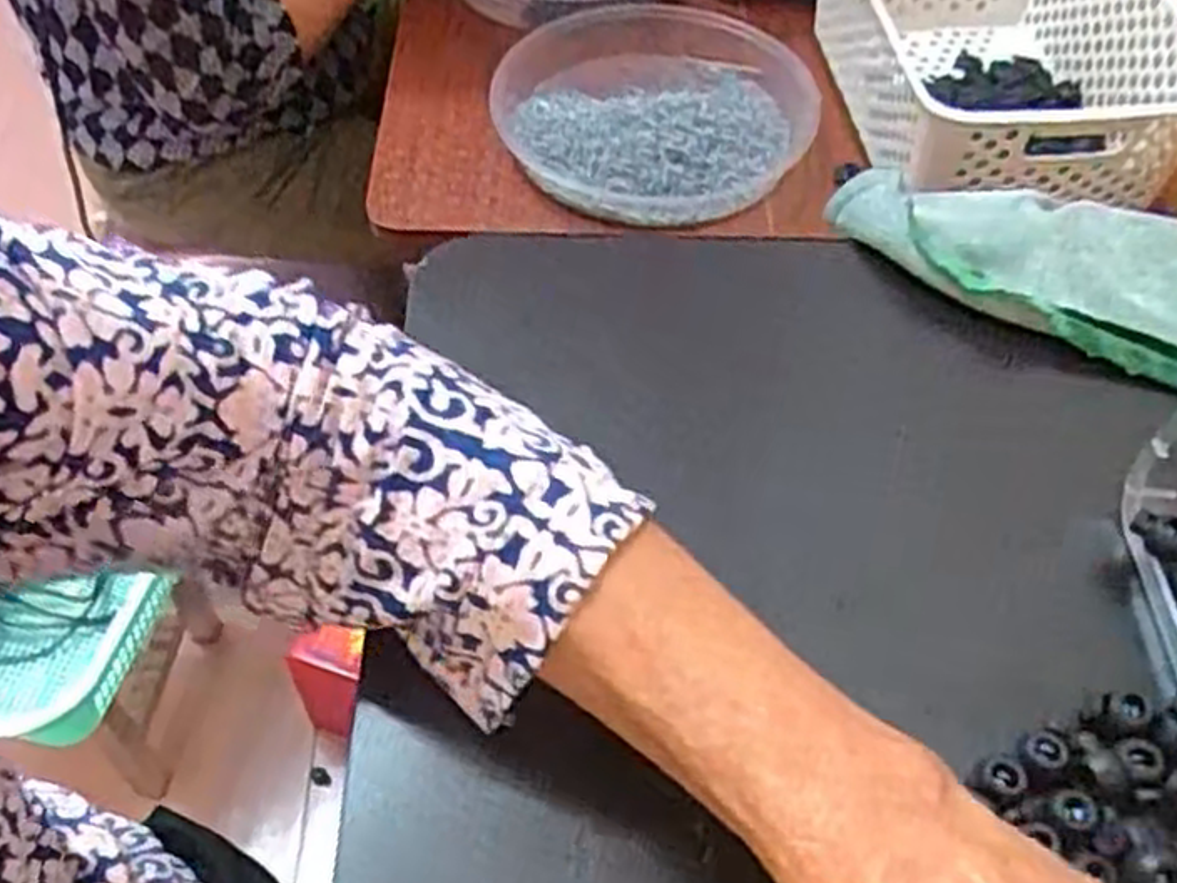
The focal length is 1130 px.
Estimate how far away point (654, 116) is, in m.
0.848
